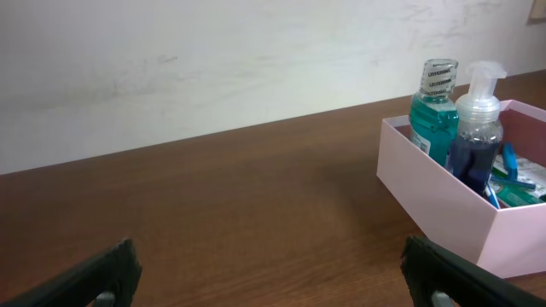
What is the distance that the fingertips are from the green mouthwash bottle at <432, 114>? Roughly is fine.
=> Approximately 11 inches.
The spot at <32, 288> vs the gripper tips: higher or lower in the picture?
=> Lower.
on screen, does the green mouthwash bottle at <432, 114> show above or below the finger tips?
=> Above.
